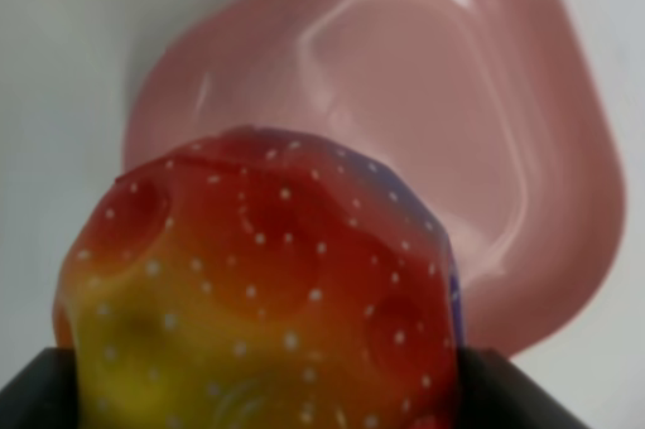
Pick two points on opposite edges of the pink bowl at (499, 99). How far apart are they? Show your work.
Real size ≈ 13.6 cm
Opposite edges: (228, 5), (624, 206)
Size in pixels = √((624 - 228)² + (206 - 5)²) = 444 px
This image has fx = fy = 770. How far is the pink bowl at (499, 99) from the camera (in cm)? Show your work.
Depth = focal length × real size / size in pixels = 770 × 13.6 / 444 = 23.6 cm
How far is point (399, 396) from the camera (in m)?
0.102
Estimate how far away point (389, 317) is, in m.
0.103
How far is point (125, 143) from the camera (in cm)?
23.0
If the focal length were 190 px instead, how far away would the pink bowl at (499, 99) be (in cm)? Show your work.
Depth = focal length × real size / size in pixels = 190 × 13.6 / 444 = 5.8 cm
